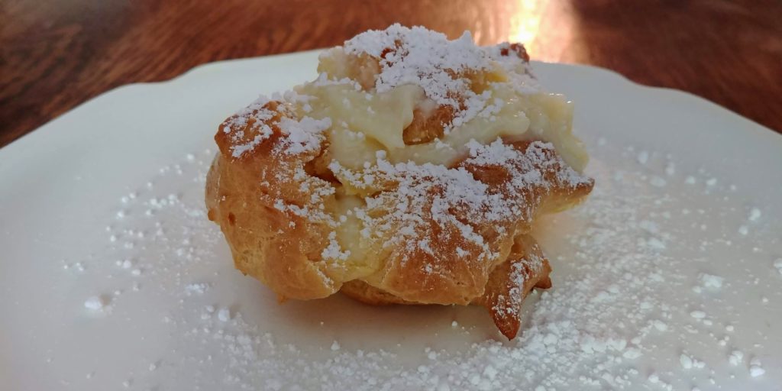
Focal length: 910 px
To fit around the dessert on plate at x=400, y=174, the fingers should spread 8 cm.
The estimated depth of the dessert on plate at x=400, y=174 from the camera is 19 cm.
